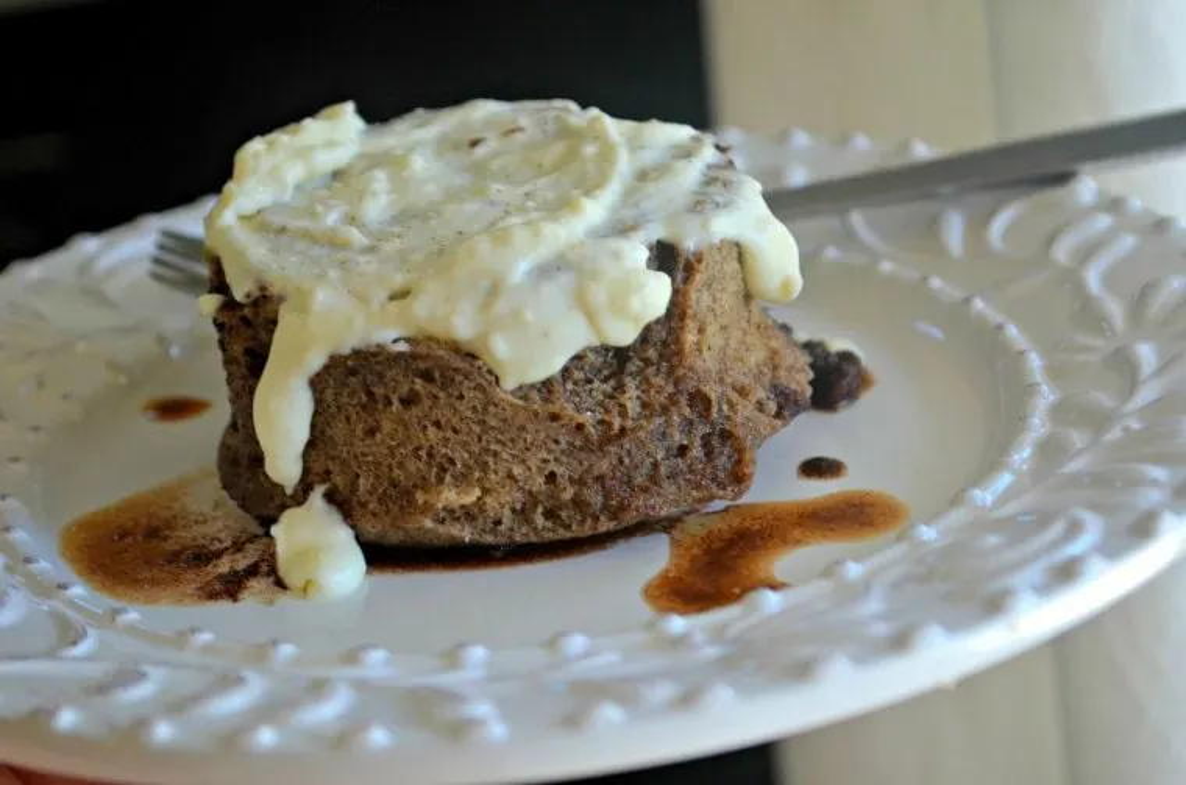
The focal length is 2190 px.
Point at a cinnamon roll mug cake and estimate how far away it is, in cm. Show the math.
Location: (495, 330)
Edge pixels: (223, 353), (855, 353)
Size in pixels = 855 - 223 = 632 px
Actual size ≈ 9.0 cm
Depth = focal length × actual size / size in pixels = 2190 × 9.0 / 632 = 31.2 cm
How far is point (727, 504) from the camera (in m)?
0.318
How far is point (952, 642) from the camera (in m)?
0.257
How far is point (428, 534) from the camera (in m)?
0.312
